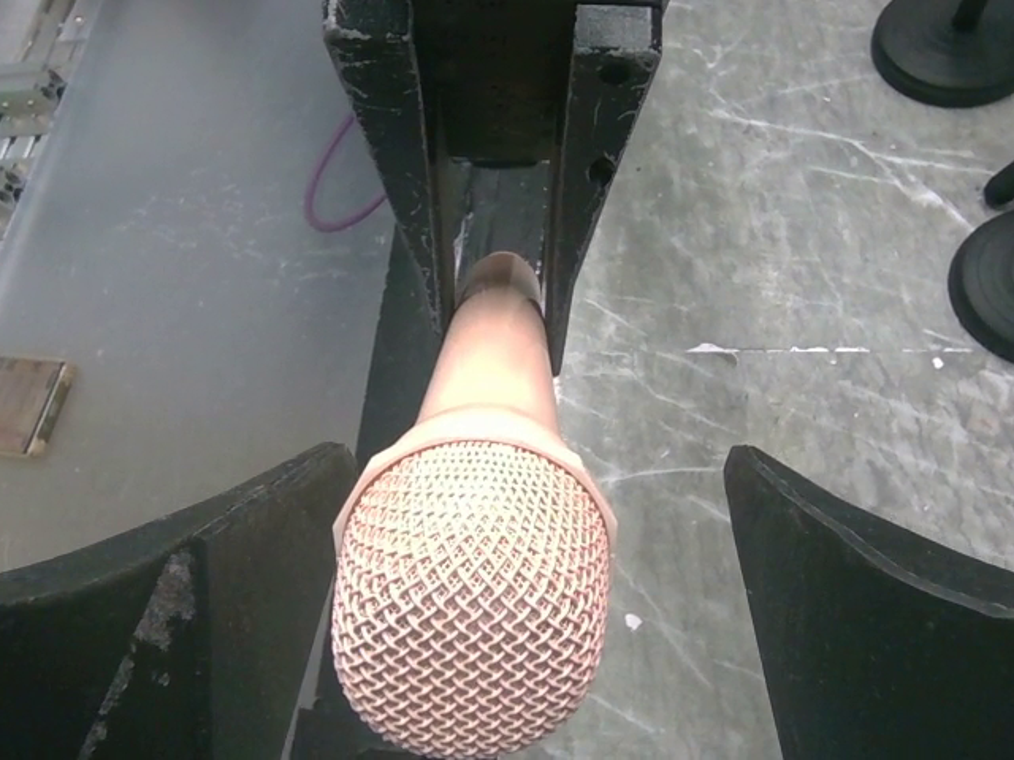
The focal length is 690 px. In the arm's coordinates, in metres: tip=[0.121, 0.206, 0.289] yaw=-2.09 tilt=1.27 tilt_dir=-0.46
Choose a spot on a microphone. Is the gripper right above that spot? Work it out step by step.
Microphone: at (476, 526)
Spot straight below the gripper: (534, 463)
Error right in the picture ≈ 0.003 m
Error up in the picture ≈ -0.021 m
Picture right, in the arm's axes = (cos(yaw), sin(yaw)) = (cos(-2.09), sin(-2.09)) = (-0.496, -0.868)
Picture up, in the arm's axes = (-sin(yaw), cos(yaw)) = (0.868, -0.496)
Move = error right × picture right + error up × picture up = 0.003 × (-0.496, -0.868) + (-0.021) × (0.868, -0.496) = (-0.020, 0.008) m
Target = tip + move = (0.121, 0.206) + (-0.020, 0.008) = (0.101, 0.214) m
Length of the move = √((-0.020)² + 0.008²) = 0.022 m
Lined up (within 0.02 m)? 0.022 ≥ 0.02, so no
